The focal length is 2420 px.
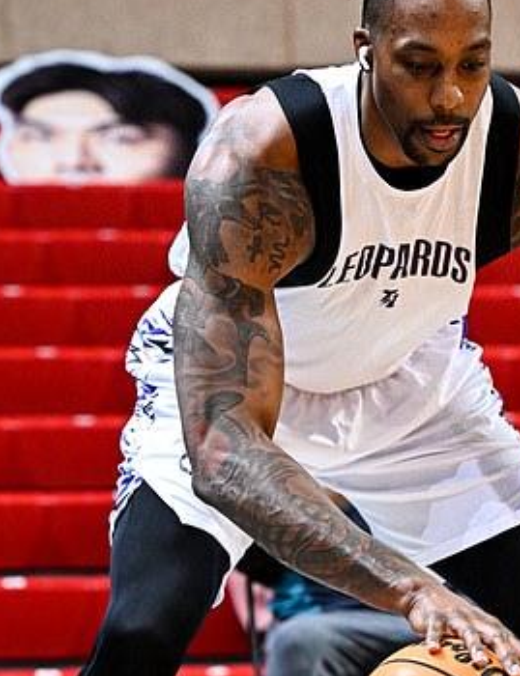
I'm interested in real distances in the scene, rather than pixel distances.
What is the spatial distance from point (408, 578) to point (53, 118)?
8.21m

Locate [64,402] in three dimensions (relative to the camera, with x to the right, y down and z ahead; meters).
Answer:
(-0.75, 0.25, 9.39)

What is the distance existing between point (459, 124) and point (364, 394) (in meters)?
0.60

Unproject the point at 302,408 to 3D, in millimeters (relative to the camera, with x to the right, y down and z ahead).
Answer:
(68, 113, 3885)

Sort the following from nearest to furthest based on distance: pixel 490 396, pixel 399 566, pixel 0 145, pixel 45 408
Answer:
pixel 399 566 → pixel 490 396 → pixel 45 408 → pixel 0 145

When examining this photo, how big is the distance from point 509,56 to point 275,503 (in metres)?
9.74

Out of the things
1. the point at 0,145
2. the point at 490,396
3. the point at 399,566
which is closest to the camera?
the point at 399,566

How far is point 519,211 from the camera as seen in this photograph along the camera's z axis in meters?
3.74

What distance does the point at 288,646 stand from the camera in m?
5.84

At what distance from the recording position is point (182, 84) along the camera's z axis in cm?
1132

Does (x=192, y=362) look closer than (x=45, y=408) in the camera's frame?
Yes

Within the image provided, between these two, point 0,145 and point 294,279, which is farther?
point 0,145

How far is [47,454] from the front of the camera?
9.00 m

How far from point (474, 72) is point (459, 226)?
321 millimetres

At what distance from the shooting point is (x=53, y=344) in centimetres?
985

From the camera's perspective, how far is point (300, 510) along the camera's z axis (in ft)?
11.1

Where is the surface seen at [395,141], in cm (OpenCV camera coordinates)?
(20, -29, 360)

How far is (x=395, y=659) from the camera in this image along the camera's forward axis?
11.0 ft

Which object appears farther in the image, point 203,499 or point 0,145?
point 0,145

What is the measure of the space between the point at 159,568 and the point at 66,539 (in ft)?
16.5

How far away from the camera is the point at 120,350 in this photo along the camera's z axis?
32.2ft

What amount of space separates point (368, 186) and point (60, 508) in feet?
16.9

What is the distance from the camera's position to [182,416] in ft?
11.5
